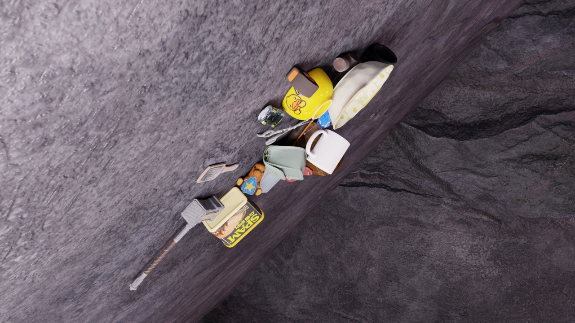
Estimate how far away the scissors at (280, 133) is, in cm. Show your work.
Opposite edges: (257, 136), (311, 119)
True size across the view ≈ 13.2 cm
Apparent size = √((311 - 257)² + (136 - 119)²) = 57 px
Focal length ≈ 410 px
Depth = focal length × true size / apparent size = 410 × 13.2 / 57 = 94.9 cm
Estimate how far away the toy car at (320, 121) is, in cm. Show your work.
Opposite edges: (308, 126), (328, 111)
True size across the view ≈ 6.1 cm
Apparent size = √((328 - 308)² + (126 - 111)²) = 25 px
Depth = focal length × true size / apparent size = 410 × 6.1 / 25 = 100.0 cm
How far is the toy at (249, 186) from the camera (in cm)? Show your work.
Opposite edges: (257, 162), (257, 195)
True size across the view ≈ 8.8 cm
Apparent size = 195 - 162 = 33 px
Depth = focal length × true size / apparent size = 410 × 8.8 / 33 = 109.3 cm
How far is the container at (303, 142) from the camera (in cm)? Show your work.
Opposite edges: (302, 131), (336, 172)
True size across the view ≈ 15.2 cm
Apparent size = √((336 - 302)² + (172 - 131)²) = 53 px
Depth = focal length × true size / apparent size = 410 × 15.2 / 53 = 117.6 cm
